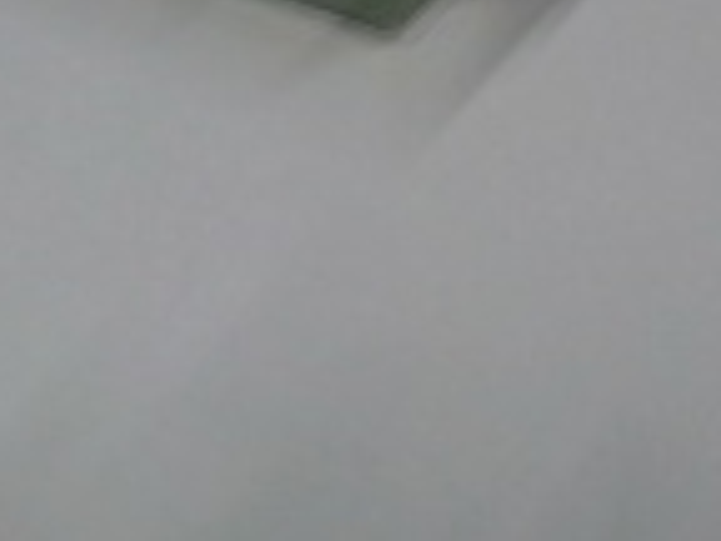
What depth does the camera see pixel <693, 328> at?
Roughly 7.0 inches.

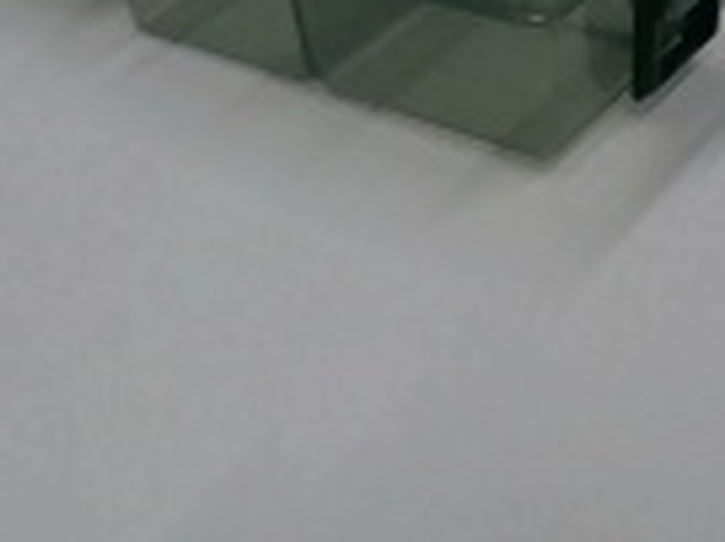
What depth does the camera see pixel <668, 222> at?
Roughly 8.7 inches.

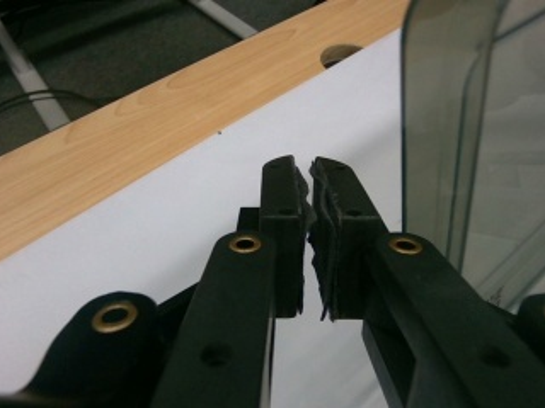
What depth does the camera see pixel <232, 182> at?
Roughly 8.9 inches.

